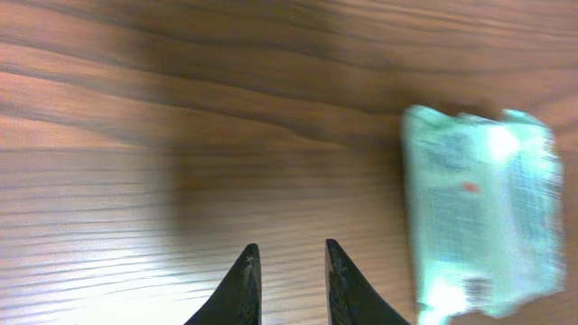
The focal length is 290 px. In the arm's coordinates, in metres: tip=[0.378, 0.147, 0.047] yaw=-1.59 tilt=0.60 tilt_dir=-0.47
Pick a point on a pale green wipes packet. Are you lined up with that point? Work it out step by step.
Pale green wipes packet: at (484, 165)
Spot straight below the gripper: (255, 241)
Error right in the picture ≈ 0.117 m
Error up in the picture ≈ 0.039 m
Picture right, in the arm's axes = (cos(yaw), sin(yaw)) = (cos(-1.59), sin(-1.59)) = (-0.019, -1.000)
Picture up, in the arm's axes = (-sin(yaw), cos(yaw)) = (1.000, -0.019)
Move = error right × picture right + error up × picture up = 0.117 × (-0.019, -1.000) + 0.039 × (1.000, -0.019) = (0.037, -0.118) m
Goal = tip + move = (0.378, 0.147) + (0.037, -0.118) = (0.415, 0.029) m
Length of the move = √(0.037² + (-0.118)²) = 0.124 m
Lined up (within 0.02 m)? 0.124 ≥ 0.02, so no
